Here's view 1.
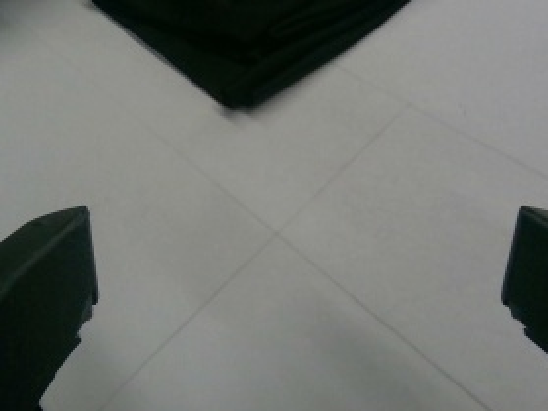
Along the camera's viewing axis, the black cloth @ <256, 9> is 23 cm out.
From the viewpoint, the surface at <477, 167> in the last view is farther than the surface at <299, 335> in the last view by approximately 3 cm.
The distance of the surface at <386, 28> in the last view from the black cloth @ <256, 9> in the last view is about 7 cm.
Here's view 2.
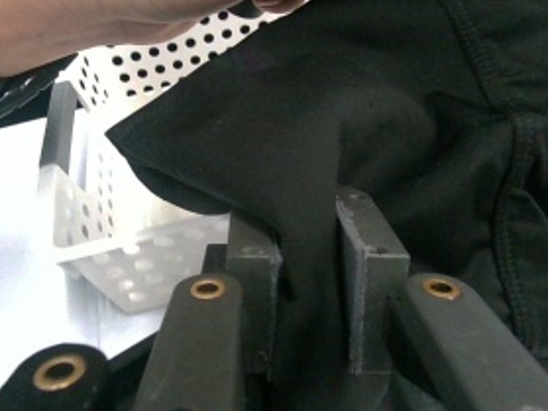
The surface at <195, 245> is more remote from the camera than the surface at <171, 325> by 14 cm.
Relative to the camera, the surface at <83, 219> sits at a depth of 23 cm.
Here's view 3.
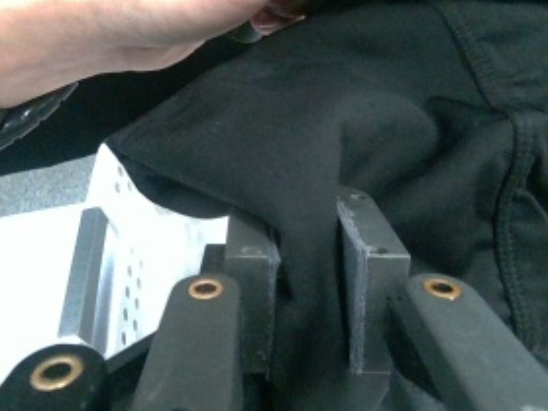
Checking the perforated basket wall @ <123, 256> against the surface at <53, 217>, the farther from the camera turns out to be the surface at <53, 217>.
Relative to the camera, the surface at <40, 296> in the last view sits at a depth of 30 cm.
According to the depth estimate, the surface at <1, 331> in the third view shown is 29 cm from the camera.
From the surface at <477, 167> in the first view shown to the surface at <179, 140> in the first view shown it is 14 cm.
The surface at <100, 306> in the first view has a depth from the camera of 17 cm.
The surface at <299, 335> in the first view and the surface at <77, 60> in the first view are 21 cm apart.
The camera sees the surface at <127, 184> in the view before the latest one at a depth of 31 cm.
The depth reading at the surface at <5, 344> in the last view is 28 cm.
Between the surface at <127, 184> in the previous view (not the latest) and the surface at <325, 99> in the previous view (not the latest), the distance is 25 cm.
